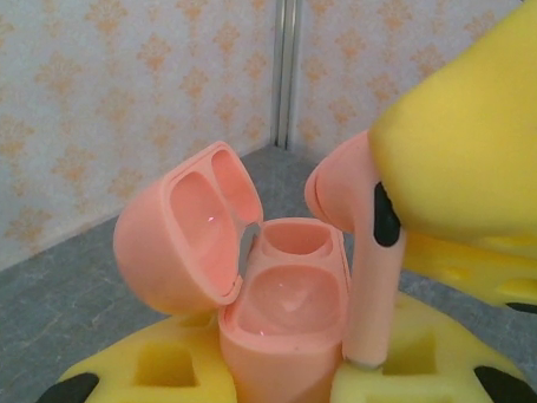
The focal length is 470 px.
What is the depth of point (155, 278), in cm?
6.2
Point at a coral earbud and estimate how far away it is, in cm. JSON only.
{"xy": [367, 284], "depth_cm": 5.9}
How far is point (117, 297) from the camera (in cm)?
53.8
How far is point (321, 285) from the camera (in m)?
0.077
